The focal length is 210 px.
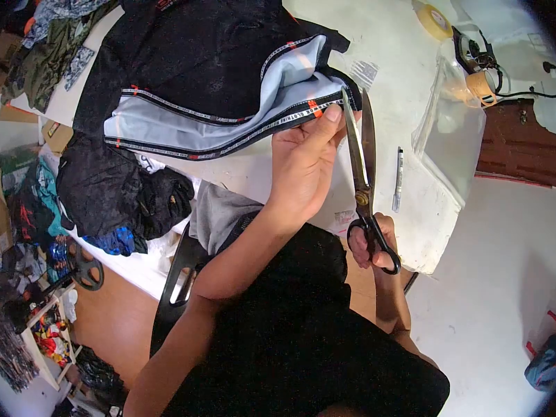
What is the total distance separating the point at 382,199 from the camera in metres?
0.412

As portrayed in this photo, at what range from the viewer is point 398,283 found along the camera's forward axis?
1.026 feet

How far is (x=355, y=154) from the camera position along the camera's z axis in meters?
0.189

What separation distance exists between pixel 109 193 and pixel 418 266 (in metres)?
1.336

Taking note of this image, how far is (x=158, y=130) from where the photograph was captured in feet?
1.050

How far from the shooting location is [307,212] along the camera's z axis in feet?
0.743

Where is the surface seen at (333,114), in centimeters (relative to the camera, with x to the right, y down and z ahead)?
(4.9, -8.3, 17.1)

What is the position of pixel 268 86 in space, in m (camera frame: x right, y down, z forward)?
(-0.008, -0.130, 0.201)

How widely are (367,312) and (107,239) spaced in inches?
49.32

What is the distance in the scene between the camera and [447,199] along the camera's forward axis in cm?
44.4

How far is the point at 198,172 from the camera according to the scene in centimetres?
37.1

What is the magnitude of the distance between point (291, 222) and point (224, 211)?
229 mm

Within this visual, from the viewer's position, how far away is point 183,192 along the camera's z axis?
39.38 inches

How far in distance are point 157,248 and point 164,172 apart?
0.413 meters

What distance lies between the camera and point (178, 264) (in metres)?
0.513

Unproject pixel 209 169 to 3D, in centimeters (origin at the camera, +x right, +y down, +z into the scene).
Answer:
(-12.1, -7.0, 36.3)
